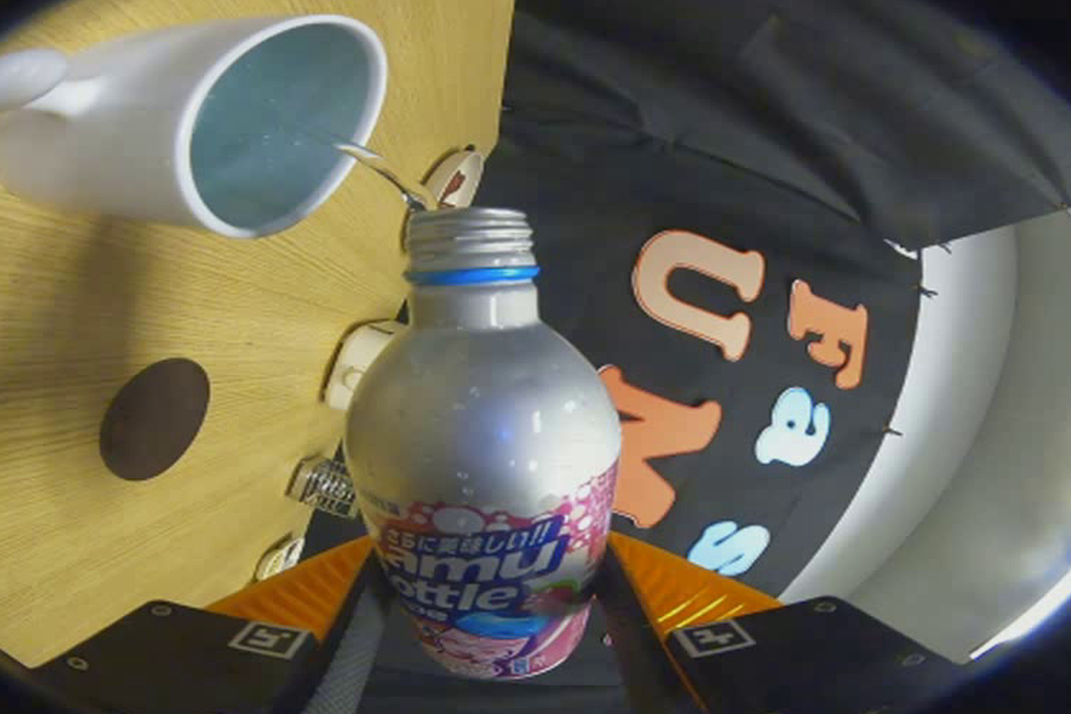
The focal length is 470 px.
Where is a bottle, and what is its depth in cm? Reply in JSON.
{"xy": [485, 425], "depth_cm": 8.7}
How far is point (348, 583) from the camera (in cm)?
10.8
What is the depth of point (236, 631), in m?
0.07
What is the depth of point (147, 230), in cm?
17.7
